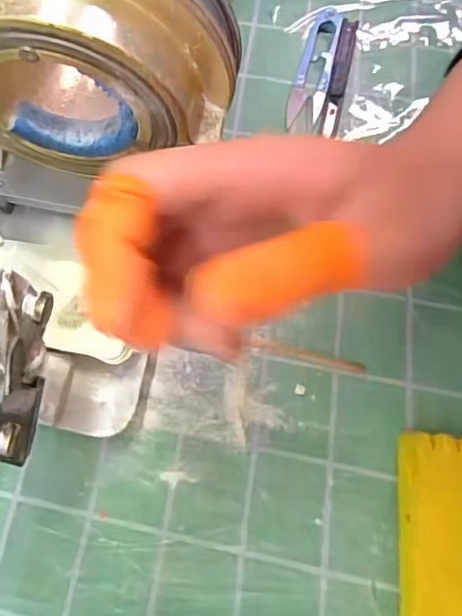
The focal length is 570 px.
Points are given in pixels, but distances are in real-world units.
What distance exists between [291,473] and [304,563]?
0.04 metres

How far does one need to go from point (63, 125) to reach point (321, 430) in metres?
0.20

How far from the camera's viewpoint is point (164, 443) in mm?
312

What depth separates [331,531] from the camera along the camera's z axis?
12.22 inches

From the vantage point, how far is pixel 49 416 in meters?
0.28

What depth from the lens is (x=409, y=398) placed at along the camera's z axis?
0.33m

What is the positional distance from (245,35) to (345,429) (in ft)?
0.90

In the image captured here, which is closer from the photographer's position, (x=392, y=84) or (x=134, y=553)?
(x=134, y=553)

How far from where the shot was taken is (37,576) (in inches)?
11.52

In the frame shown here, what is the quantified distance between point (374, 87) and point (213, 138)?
226mm

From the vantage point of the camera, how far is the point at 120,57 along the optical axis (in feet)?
0.54

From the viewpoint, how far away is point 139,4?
167 mm

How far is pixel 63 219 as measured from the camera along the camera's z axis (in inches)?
12.54

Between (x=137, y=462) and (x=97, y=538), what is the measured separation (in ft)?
0.13

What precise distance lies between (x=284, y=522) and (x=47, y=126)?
222mm

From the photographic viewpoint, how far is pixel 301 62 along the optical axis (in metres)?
0.38

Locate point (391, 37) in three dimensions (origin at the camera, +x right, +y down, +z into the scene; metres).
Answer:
(0.114, -0.197, 0.394)

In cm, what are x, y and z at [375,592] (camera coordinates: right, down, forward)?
(6.4, 12.7, 30.4)

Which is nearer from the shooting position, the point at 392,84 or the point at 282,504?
the point at 282,504

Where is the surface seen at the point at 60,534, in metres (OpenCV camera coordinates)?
(-0.087, 0.108, 0.299)
